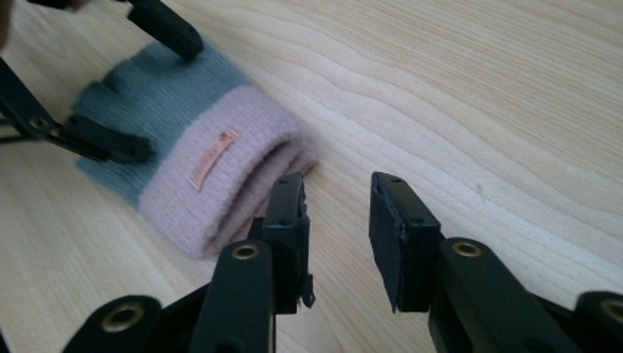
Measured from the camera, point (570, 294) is 131mm away.
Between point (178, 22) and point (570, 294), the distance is 235mm.
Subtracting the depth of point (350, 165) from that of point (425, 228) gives -102mm.
